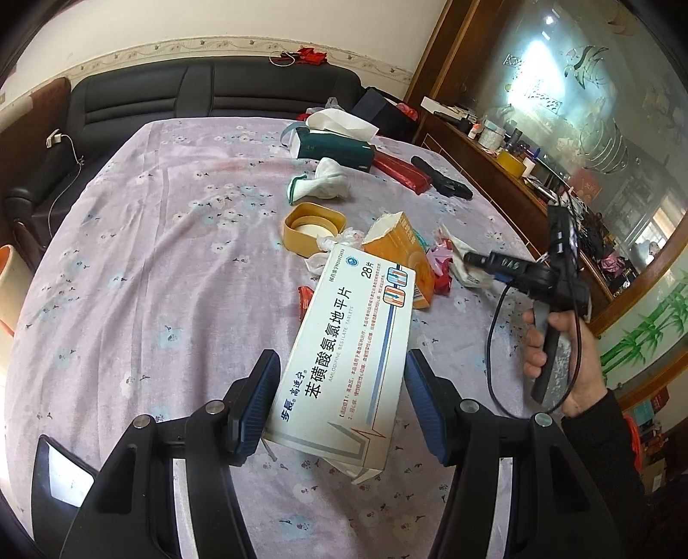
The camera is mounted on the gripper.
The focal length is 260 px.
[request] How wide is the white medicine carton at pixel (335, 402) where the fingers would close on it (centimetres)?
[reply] 4.8 cm
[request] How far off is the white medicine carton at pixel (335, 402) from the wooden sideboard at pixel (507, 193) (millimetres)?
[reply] The distance is about 890 mm.
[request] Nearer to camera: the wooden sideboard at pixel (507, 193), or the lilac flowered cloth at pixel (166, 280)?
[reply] The lilac flowered cloth sits closer.
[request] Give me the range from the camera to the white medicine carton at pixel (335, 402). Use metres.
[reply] The white medicine carton at pixel (335, 402) sits about 0.094 m away.
